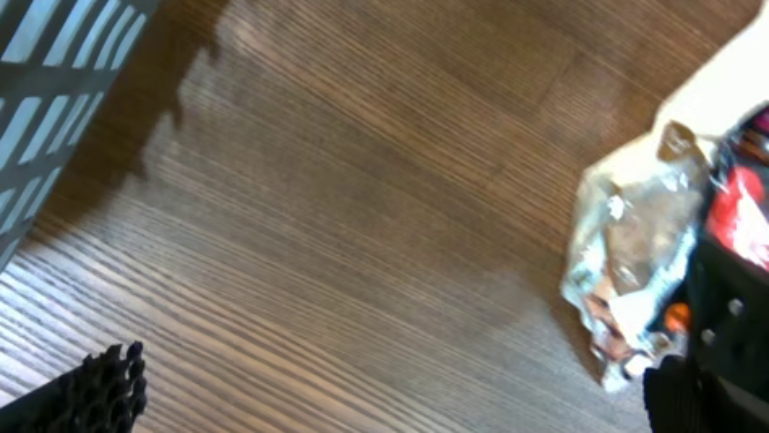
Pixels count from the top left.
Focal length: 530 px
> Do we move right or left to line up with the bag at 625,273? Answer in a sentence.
The bag at 625,273 lies to the gripper's right.
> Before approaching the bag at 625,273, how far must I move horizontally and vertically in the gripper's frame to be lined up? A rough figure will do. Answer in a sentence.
Aligning the claw with the bag at 625,273 in gripper coordinates takes 0.13 m right and 0.09 m down.
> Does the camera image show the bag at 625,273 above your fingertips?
Yes.
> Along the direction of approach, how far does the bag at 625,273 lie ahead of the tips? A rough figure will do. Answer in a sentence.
Only counting the approach direction, the bag at 625,273 is forward of the fingertip plane by 0.17 m.
